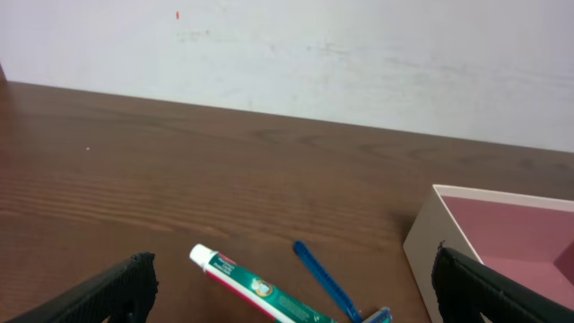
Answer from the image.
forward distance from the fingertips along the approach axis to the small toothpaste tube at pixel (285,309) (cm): 9.3
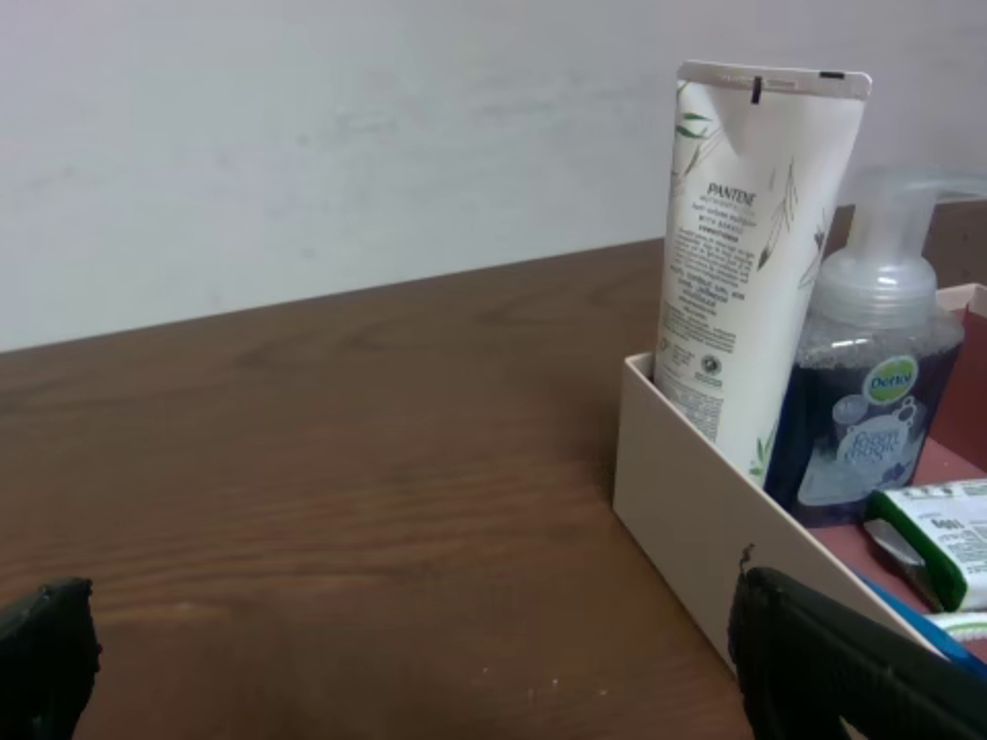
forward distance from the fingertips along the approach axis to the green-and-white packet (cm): 14.5
